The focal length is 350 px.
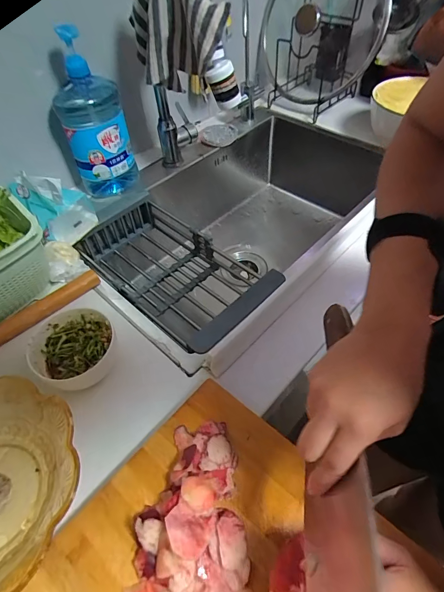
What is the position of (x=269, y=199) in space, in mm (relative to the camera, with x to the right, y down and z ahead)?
(135, -275, 1001)

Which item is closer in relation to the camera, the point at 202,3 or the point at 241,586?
the point at 241,586

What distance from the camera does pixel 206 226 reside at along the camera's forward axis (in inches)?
36.01

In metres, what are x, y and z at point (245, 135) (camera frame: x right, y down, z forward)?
(0.058, -0.397, 0.872)

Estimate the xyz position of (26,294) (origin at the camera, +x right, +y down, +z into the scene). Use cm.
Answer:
(-28.8, -0.2, 51.9)

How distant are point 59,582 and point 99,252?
21.26 inches

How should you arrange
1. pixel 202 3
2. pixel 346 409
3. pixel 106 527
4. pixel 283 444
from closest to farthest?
pixel 346 409
pixel 106 527
pixel 283 444
pixel 202 3

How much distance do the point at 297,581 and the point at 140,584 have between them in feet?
0.474

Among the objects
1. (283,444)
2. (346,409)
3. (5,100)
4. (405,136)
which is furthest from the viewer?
(5,100)

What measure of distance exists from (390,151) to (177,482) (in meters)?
0.368

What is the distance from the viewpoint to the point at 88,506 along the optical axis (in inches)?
13.90

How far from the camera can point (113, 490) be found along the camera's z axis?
0.362 m

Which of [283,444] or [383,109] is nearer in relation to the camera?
[283,444]

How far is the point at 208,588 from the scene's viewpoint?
0.300 meters

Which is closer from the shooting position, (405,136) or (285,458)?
(405,136)

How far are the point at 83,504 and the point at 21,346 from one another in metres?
0.231

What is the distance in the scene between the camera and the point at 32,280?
0.515m

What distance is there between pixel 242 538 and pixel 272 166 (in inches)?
35.67

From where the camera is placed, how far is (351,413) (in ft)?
0.795

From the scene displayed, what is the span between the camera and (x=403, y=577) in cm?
26.4

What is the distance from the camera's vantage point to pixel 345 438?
24.5cm

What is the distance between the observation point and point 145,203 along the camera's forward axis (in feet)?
2.339

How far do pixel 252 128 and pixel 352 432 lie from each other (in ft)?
2.722
